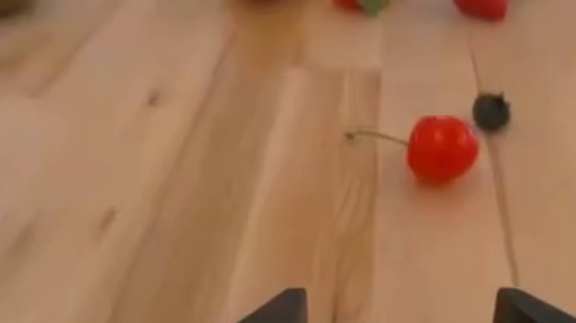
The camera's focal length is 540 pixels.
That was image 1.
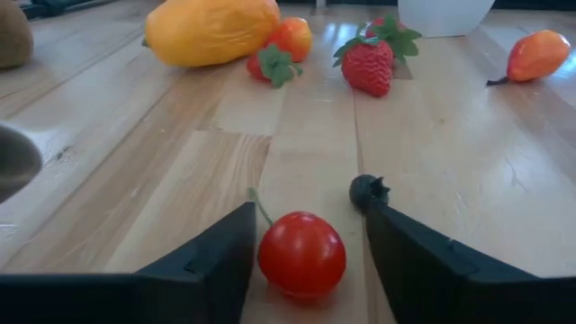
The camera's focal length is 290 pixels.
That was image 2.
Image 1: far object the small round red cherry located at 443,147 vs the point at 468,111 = the point at 468,111
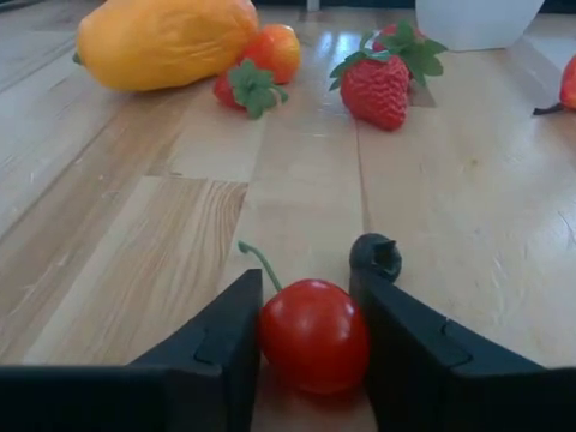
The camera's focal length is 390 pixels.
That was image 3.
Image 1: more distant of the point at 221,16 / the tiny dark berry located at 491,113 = the point at 221,16
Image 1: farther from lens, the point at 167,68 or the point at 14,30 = the point at 14,30
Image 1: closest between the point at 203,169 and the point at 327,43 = the point at 203,169
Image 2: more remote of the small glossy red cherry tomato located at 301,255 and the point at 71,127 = the point at 71,127
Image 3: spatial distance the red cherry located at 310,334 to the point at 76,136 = 0.156 m
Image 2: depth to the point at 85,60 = 0.229 m
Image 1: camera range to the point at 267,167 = 0.208 m
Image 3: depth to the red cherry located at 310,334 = 0.084 m
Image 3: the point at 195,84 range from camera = 0.221 m
